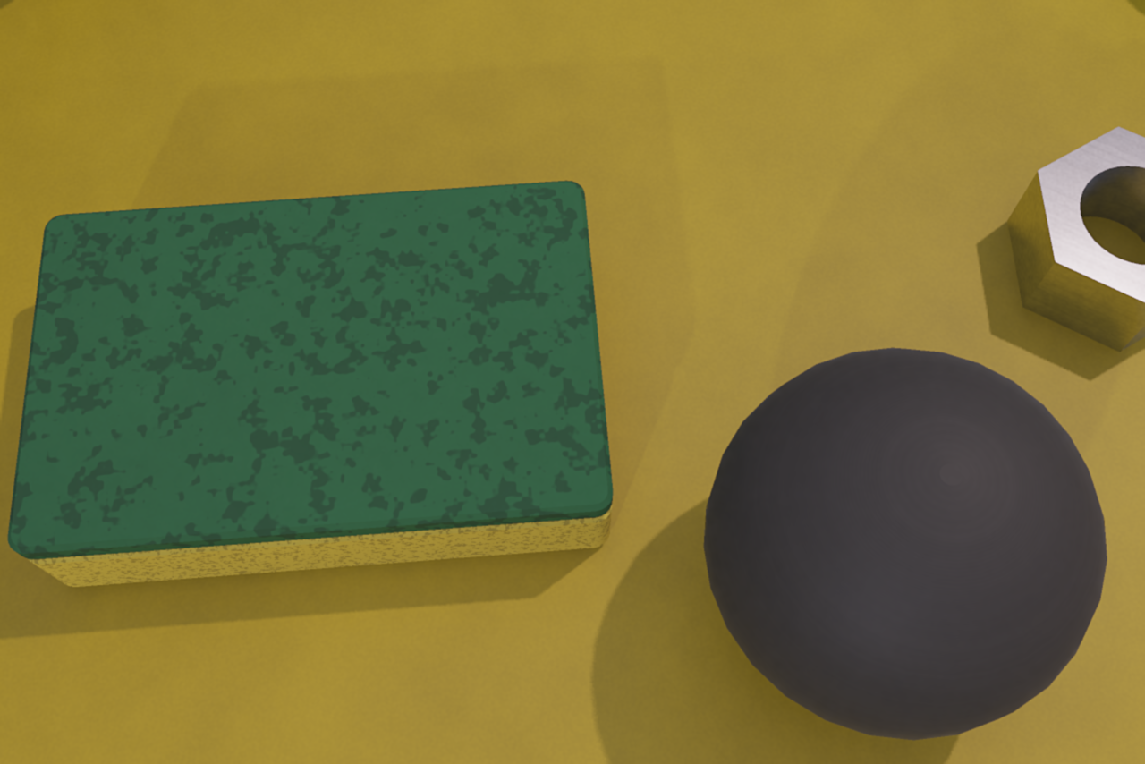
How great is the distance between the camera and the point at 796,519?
0.606ft

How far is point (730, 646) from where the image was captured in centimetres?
23.5

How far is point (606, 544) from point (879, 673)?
0.074 m

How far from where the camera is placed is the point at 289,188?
279 mm

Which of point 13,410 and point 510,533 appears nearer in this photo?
point 510,533

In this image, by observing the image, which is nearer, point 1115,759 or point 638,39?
point 1115,759

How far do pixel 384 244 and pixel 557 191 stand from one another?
0.037 metres

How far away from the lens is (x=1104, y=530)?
19.6 cm

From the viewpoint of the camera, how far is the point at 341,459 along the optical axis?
0.731ft

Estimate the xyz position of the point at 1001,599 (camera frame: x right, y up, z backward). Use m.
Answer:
(0.063, -0.032, -0.177)

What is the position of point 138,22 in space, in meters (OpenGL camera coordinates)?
(-0.108, 0.089, -0.299)

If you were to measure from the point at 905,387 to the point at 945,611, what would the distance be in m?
0.035

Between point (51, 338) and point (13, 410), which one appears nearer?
point (51, 338)

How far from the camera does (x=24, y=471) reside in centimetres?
22.2

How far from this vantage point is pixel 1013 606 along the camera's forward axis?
6.99 inches

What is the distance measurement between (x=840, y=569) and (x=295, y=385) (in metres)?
0.108

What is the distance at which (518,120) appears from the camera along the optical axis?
286 mm

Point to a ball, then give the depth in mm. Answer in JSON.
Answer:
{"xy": [905, 543], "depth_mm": 177}
